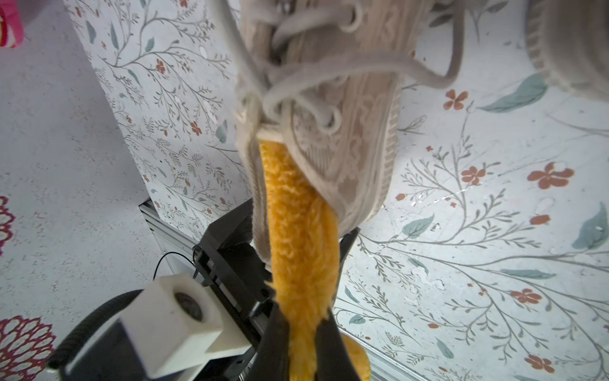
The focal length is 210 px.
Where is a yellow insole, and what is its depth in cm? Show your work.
Location: (303, 221)
Edge pixels: (271, 262), (339, 256)
Span in the image = √((339 − 271)² + (262 − 256)²) = 68 px
Physical span ≈ 2.6 cm
Distance from the camera = focal length × physical span / span in the image = 210 × 2.6 / 68 = 8.0 cm
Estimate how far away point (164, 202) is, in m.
0.452
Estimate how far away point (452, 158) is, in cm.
14.8
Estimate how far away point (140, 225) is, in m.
0.577
